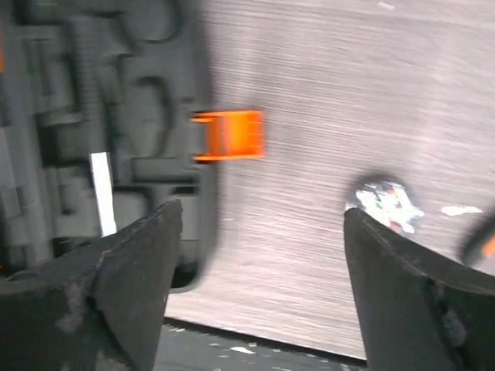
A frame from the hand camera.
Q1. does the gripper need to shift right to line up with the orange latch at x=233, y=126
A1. no

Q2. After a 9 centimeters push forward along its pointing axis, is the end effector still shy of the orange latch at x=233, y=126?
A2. yes

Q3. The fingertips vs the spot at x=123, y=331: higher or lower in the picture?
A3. higher

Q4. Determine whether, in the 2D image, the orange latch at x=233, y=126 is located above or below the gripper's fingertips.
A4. above

